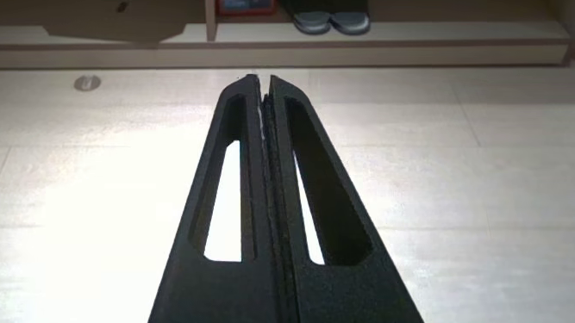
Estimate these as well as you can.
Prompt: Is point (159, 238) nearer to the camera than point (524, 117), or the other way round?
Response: Point (159, 238)

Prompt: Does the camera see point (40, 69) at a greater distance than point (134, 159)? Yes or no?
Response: Yes

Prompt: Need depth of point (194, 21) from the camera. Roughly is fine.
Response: 127 cm

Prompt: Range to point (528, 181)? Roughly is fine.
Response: 109 cm

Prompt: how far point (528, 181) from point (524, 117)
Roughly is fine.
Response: 18 cm

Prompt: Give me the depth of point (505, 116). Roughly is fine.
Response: 121 cm

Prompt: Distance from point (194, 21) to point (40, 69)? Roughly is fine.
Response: 37 cm

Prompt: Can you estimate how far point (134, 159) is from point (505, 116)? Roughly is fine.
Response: 75 cm

